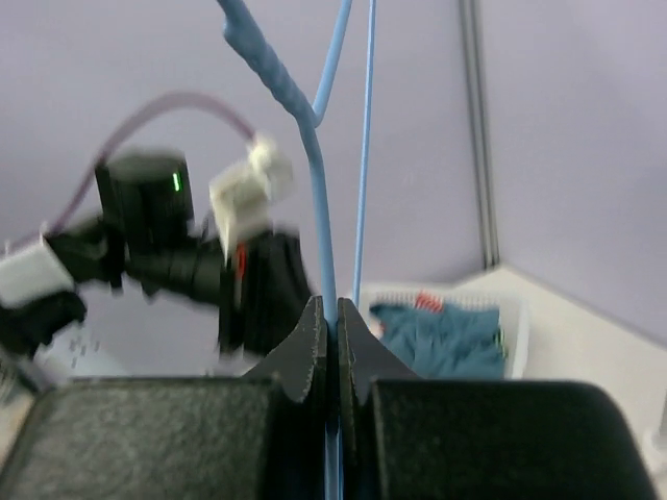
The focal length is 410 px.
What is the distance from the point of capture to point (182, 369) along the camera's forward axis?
87.6 centimetres

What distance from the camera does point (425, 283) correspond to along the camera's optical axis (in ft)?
3.36

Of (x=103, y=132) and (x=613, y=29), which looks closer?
(x=613, y=29)

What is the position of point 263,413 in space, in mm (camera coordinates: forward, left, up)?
(33, 6, -13)

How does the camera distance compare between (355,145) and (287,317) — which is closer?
(287,317)

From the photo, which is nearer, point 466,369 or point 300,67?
point 466,369

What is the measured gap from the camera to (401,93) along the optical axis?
2.708ft

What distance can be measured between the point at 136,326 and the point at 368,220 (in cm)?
52.6

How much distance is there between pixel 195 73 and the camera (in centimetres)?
68.7

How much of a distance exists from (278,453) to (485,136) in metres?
0.97

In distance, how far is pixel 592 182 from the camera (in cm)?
70.1

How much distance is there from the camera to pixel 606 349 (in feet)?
2.35

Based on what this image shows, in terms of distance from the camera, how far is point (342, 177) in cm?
84.6

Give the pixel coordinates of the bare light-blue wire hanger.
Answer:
(313, 156)

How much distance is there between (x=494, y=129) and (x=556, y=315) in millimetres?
413

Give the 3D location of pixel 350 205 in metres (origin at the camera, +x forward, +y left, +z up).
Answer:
(0.877, -0.028, 0.105)

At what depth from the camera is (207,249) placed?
333 millimetres

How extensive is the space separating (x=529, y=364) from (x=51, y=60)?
927 millimetres
